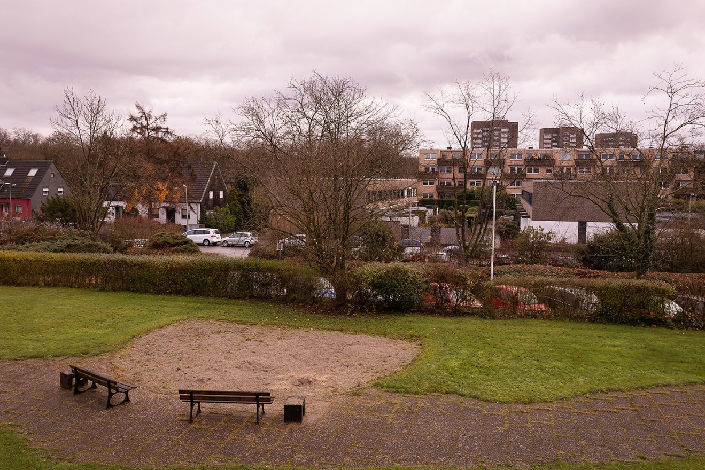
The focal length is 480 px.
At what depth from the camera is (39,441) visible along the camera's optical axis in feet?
24.4

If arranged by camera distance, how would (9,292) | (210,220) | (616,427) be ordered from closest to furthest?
(616,427) → (9,292) → (210,220)

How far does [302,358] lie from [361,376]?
174 cm

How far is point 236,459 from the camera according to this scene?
22.6ft

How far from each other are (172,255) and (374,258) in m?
9.81

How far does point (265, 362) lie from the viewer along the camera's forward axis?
10.9 meters

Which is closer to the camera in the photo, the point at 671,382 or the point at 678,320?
the point at 671,382

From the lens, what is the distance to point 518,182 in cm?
6773

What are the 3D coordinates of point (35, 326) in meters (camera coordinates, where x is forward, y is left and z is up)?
(13.76, 8.62, -2.47)

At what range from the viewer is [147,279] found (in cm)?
1925

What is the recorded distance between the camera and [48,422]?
8051mm

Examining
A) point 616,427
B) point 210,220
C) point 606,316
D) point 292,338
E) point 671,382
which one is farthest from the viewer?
point 210,220

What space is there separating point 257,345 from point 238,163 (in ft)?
28.0

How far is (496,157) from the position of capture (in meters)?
28.7

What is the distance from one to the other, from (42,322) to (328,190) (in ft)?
30.6

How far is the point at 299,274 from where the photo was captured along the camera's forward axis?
1727 cm

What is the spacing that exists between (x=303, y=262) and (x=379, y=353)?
7540 mm

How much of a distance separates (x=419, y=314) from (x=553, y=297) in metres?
4.49

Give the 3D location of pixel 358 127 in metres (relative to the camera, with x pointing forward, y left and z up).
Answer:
(18.13, -0.24, 4.06)

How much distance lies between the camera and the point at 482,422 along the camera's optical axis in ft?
26.3

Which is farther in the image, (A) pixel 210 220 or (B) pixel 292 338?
(A) pixel 210 220

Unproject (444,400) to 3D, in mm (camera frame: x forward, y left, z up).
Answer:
(8862, -1709, -3048)
